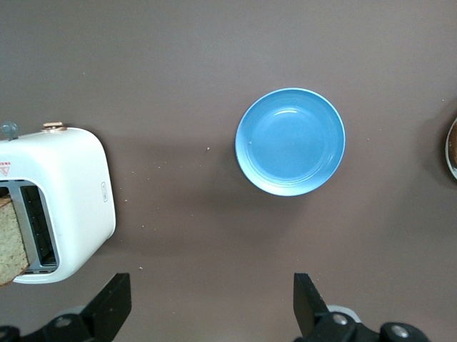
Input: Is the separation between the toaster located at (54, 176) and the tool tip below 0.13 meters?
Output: nope
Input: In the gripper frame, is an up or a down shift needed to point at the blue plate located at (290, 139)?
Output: up
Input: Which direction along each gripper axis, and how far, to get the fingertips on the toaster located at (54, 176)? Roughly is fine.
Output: left: 23 centimeters, up: 4 centimeters, forward: 22 centimeters
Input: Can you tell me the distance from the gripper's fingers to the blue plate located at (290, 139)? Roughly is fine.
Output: approx. 39 centimeters
